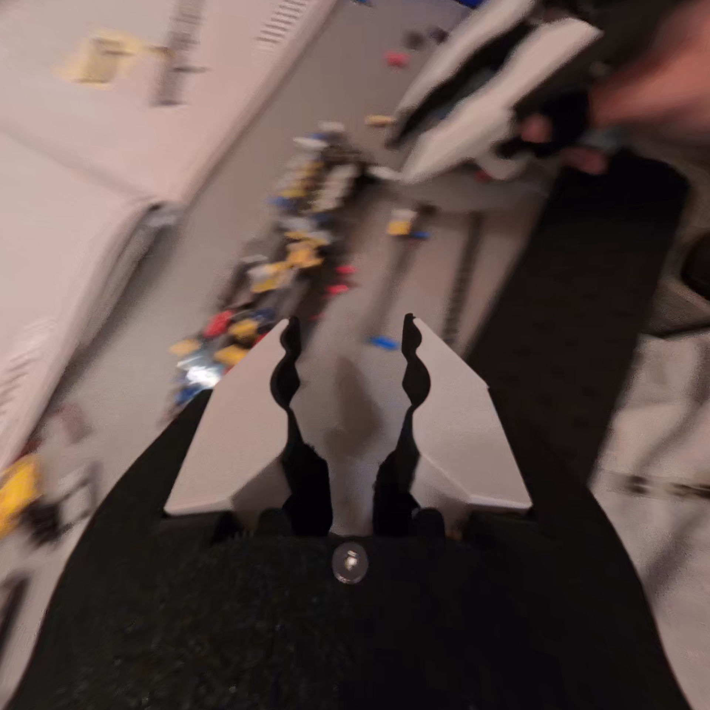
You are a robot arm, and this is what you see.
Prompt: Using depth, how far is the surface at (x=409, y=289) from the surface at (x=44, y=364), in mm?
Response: 220 millimetres

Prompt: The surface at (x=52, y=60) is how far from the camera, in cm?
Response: 21 centimetres

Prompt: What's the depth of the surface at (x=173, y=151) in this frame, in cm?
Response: 21 centimetres

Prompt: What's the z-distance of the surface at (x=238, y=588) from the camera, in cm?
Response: 5 centimetres

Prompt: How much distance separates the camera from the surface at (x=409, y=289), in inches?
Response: 8 inches

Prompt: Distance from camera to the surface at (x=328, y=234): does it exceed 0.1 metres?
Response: yes

